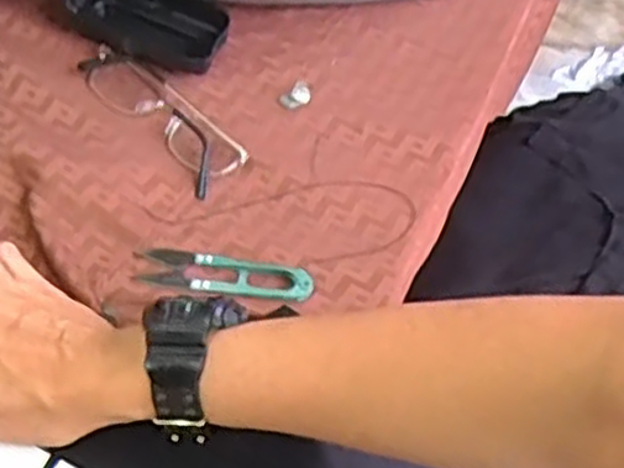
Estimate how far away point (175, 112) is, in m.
0.545
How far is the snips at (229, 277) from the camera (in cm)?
50.1
